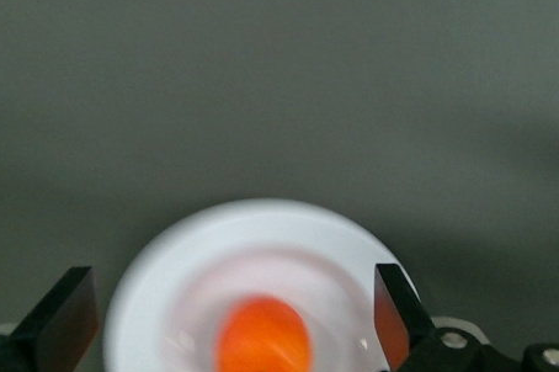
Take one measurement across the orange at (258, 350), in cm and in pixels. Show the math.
Real size ~ 6.7 cm
Endpoints: (217, 350), (312, 350)
Size in pixels = 312 - 217 = 95 px
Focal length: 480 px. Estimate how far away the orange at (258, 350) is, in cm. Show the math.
Distance from the camera = focal length * real size / size in pixels = 480 * 6.7 / 95 = 33.9 cm
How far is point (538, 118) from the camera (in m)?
0.347
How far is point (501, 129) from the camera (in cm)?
34.7
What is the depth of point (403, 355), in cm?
11.8
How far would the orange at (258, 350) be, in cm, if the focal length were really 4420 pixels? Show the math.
Distance from the camera = focal length * real size / size in pixels = 4420 * 6.7 / 95 = 311.7 cm
